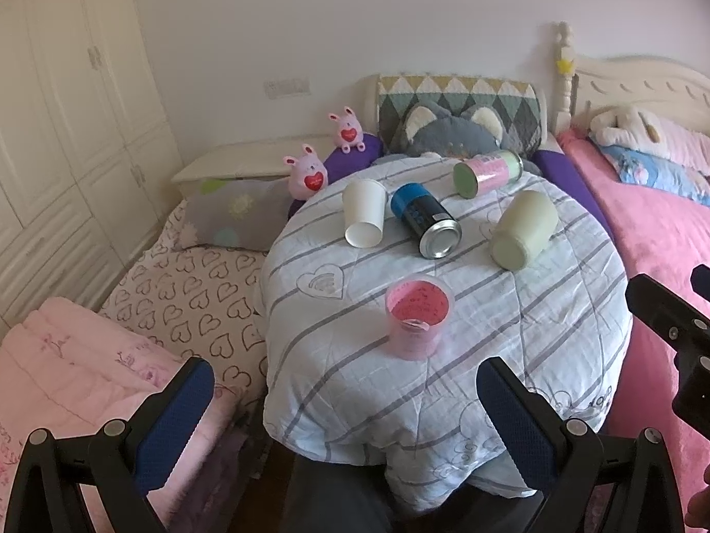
Input: I need the actual distance from the striped quilt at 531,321 to the pale green cup at 526,228, not the on-screen one. Answer in a sentence.
Output: The estimated distance from the pale green cup at 526,228 to the striped quilt is 11.7 cm.
Input: How long would a straight line from the pink-and-green bottle at 487,172 to the blue can at 425,226 be? Answer in a sentence.
Output: The Euclidean distance from the pink-and-green bottle to the blue can measures 19.8 cm.
Input: need width of the white paper cup at 363,213
Answer in a sentence.
Output: The true width of the white paper cup at 363,213 is 5.8 cm.
Input: How far away from the viewer does the heart-print sheet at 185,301 sit? Answer in a sentence.
Output: The depth at the heart-print sheet is 105.4 cm.
Input: Which is closer to the camera if you compare the white paper cup at 363,213 and the striped quilt? Answer in a sentence.
Output: Of the white paper cup at 363,213 and the striped quilt, nearest the camera position is the striped quilt.
